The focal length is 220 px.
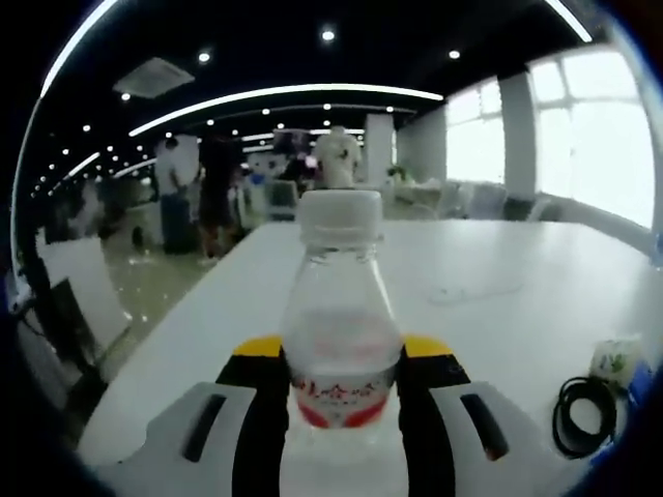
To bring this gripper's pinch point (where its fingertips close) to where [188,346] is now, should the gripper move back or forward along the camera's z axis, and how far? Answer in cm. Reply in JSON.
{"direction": "forward", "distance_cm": 8.9}

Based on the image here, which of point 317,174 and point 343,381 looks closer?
point 343,381

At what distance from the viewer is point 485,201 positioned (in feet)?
6.619

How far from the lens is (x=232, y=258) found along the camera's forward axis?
0.513 metres

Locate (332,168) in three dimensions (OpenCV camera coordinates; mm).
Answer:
(-96, -835, 2358)

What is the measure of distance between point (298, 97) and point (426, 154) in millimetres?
3244

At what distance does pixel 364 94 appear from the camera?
13.267 ft

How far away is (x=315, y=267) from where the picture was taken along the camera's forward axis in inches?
3.01

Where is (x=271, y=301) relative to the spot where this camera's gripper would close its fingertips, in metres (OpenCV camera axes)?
(-0.107, 0.043, 0.208)

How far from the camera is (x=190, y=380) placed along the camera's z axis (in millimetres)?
163

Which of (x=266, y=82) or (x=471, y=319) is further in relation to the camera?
(x=266, y=82)

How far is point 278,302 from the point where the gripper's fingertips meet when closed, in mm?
231

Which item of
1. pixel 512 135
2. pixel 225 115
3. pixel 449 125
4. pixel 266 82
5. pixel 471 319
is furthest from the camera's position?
pixel 225 115

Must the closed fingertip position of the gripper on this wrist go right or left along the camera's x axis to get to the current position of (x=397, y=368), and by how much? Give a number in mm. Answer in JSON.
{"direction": "right", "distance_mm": 27}

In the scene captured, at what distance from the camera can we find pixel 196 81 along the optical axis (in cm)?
239.7

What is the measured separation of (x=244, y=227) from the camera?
3.223 metres

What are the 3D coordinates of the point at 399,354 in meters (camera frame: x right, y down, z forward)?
(0.025, 0.047, 0.082)

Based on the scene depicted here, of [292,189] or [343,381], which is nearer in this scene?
[343,381]

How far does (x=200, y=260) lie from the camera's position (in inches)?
104.36

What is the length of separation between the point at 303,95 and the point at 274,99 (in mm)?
650

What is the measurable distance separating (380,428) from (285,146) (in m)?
3.108

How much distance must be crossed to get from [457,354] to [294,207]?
7.252 feet

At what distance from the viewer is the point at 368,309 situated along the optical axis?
0.076m

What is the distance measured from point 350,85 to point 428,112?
2.224 m

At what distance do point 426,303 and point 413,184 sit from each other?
308.4 centimetres

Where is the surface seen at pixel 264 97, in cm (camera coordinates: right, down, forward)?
(-163.2, -312.5, 378.2)

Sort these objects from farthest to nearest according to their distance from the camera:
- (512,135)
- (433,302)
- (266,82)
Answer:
(266,82)
(512,135)
(433,302)
